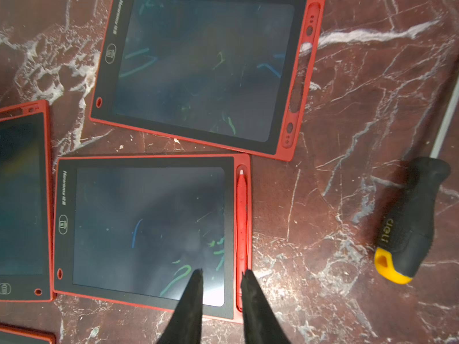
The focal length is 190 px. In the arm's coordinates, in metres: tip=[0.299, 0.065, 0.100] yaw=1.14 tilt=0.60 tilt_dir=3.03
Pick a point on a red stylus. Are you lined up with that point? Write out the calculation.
Red stylus: at (241, 220)
Where the gripper would land if lowered straight down: (241, 238)
Offset right in the image ≈ 0.000 m
Offset up in the image ≈ 0.014 m
Image right, in the arm's axes = (cos(yaw), sin(yaw)) = (cos(1.14), sin(1.14)) = (0.418, 0.909)
Image up, in the arm's axes = (-sin(yaw), cos(yaw)) = (-0.909, 0.418)
Move = offset right × image right + offset up × image up = 0.000 × (0.418, 0.909) + 0.014 × (-0.909, 0.418) = (-0.013, 0.006) m
New position = tip + move = (0.299, 0.065) + (-0.013, 0.006) = (0.286, 0.071) m
Distance to move = √((-0.013)² + 0.006²) = 0.014 m
Lined up (within 0.02 m)? 0.014 < 0.02, so yes
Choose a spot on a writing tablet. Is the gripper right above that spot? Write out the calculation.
Writing tablet: at (147, 232)
Where the gripper would land if lowered straight down: (241, 238)
Offset right in the image ≈ -0.098 m
Offset up in the image ≈ -0.001 m
Image right, in the arm's axes = (cos(yaw), sin(yaw)) = (cos(1.14), sin(1.14)) = (0.418, 0.909)
Image up, in the arm's axes = (-sin(yaw), cos(yaw)) = (-0.909, 0.418)
Move = offset right × image right + offset up × image up = -0.098 × (0.418, 0.909) + (-0.001) × (-0.909, 0.418) = (-0.040, -0.090) m
New position = tip + move = (0.299, 0.065) + (-0.040, -0.090) = (0.259, -0.025) m
Distance to move = √((-0.040)² + (-0.090)²) = 0.098 m
Lined up (within 0.02 m)? 0.098 ≥ 0.02, so no
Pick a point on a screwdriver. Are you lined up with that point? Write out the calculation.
Screwdriver: at (409, 220)
Where the gripper would land if lowered straight down: (241, 238)
Offset right in the image ≈ 0.120 m
Offset up in the image ≈ 0.021 m
Image right, in the arm's axes = (cos(yaw), sin(yaw)) = (cos(1.14), sin(1.14)) = (0.418, 0.909)
Image up, in the arm's axes = (-sin(yaw), cos(yaw)) = (-0.909, 0.418)
Move = offset right × image right + offset up × image up = 0.120 × (0.418, 0.909) + 0.021 × (-0.909, 0.418) = (0.031, 0.118) m
New position = tip + move = (0.299, 0.065) + (0.031, 0.118) = (0.330, 0.183) m
Distance to move = √(0.031² + 0.118²) = 0.122 m
Lined up (within 0.02 m)? 0.122 ≥ 0.02, so no
